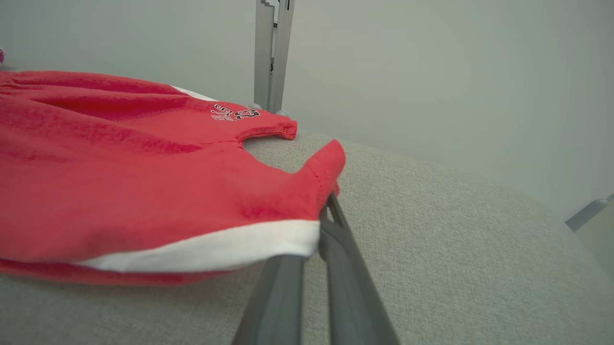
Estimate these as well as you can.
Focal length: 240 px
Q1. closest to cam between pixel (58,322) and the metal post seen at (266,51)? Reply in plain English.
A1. Pretty sure it's pixel (58,322).

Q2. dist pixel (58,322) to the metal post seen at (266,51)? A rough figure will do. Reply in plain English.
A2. Around 56 cm, point to point.

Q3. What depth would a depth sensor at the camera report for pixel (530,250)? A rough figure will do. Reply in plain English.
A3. About 24 cm.

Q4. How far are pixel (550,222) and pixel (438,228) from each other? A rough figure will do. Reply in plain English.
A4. That's roughly 20 cm.

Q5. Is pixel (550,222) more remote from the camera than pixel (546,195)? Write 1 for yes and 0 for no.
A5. 0

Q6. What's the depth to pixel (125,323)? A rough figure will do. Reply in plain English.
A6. About 13 cm.

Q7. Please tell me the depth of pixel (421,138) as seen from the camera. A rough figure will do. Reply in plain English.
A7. It's roughly 60 cm from the lens.

